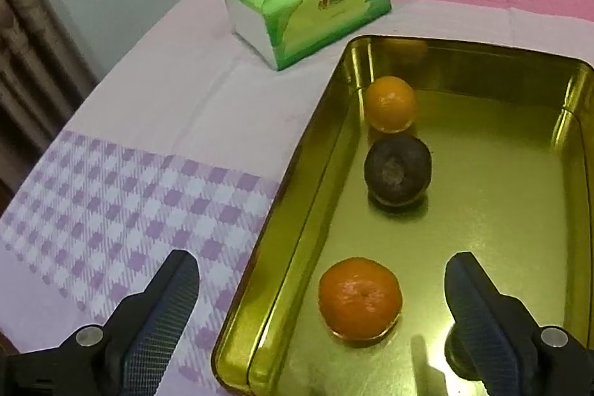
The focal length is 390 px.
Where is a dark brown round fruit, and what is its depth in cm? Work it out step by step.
Pixel: (398, 163)
Endpoints: (397, 134), (397, 207)
Span in the image = 207 − 134 = 73 px
Actual span ≈ 4.2 cm
Distance = focal length × actual span ÷ span in the image = 390 × 4.2 ÷ 73 = 22.4 cm
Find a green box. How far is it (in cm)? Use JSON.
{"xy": [302, 1], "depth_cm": 30.7}
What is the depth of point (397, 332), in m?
0.185
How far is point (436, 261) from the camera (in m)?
0.205
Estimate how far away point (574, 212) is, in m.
0.204
